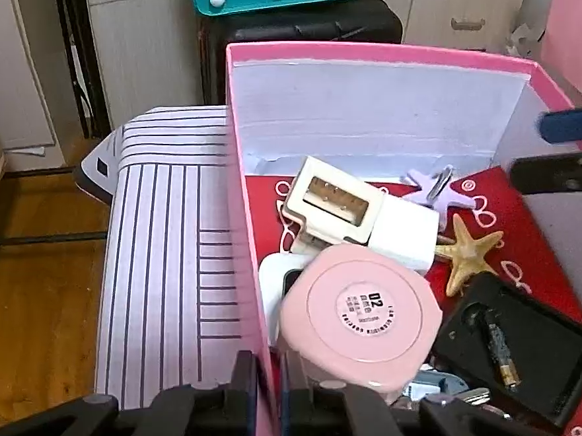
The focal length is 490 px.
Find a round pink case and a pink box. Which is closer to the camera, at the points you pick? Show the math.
Round pink case: at (358, 315), depth ≈ 22.4 cm
Pink box: at (376, 109), depth ≈ 29.5 cm
Compare the depths: 22.4 < 29.5
Answer: round pink case
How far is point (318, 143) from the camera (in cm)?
31.2
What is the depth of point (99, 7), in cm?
84.0
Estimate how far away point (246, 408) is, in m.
0.101
